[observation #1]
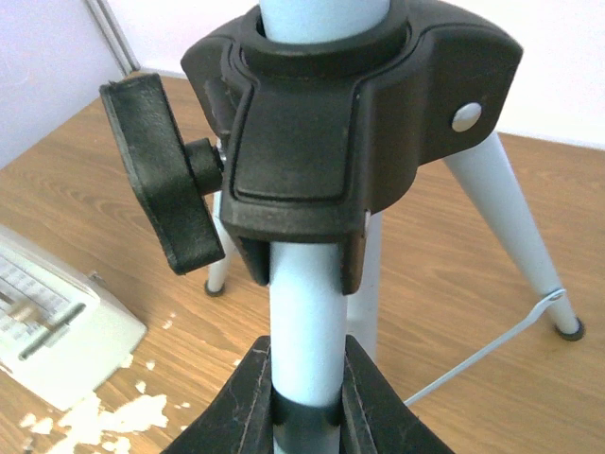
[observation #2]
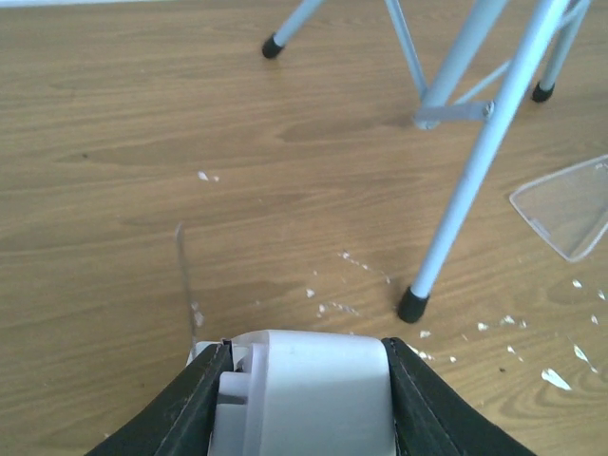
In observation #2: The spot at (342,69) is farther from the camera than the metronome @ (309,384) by 33.2 centimeters.
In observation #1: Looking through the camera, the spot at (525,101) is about 44.5 centimeters away.
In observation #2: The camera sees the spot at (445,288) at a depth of 30.4 centimeters.
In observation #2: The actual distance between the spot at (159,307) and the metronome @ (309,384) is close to 21.8 centimeters.
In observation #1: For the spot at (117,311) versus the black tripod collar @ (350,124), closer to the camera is the black tripod collar @ (350,124).
